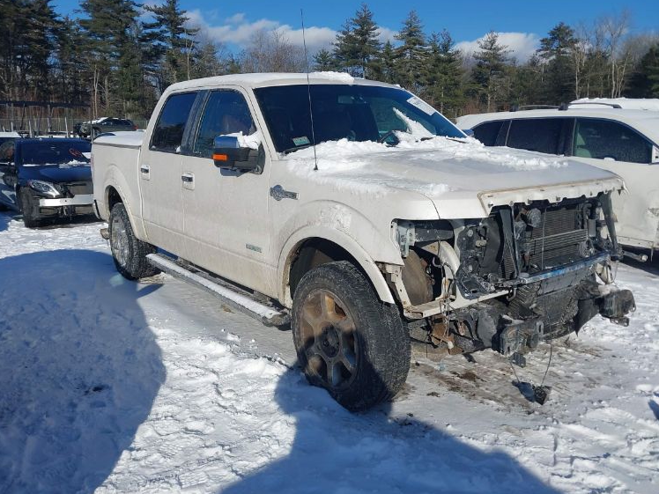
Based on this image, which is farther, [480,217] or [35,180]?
[35,180]

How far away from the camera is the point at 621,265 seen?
25.5 ft

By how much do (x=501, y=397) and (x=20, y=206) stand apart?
10.6m

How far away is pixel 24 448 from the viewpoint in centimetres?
335

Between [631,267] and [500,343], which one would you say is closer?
[500,343]

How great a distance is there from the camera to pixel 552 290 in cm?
371

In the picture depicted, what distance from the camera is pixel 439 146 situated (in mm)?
4559

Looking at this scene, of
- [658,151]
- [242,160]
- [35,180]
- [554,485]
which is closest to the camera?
[554,485]

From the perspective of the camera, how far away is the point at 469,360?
4.64m

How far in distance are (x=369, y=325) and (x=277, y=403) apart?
2.98 feet

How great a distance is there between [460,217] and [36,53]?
5747cm

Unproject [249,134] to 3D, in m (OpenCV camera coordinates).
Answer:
(-0.63, -0.89, 4.50)

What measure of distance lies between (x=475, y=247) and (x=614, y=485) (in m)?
1.47

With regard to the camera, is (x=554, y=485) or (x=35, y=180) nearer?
(x=554, y=485)

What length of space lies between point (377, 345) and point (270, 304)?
1.36 m

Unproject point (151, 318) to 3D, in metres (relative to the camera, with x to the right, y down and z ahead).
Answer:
(-1.73, 0.69, 5.54)

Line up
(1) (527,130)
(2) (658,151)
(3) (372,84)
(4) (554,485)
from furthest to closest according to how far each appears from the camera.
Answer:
1. (1) (527,130)
2. (2) (658,151)
3. (3) (372,84)
4. (4) (554,485)

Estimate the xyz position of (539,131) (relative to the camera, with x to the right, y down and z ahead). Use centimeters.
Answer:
(298, -164, 812)

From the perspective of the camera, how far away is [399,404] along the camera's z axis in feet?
12.8

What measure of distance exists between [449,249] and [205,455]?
1.86 meters

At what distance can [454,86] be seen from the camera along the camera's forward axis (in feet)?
145

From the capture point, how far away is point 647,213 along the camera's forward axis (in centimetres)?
694

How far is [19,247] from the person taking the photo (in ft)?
30.1
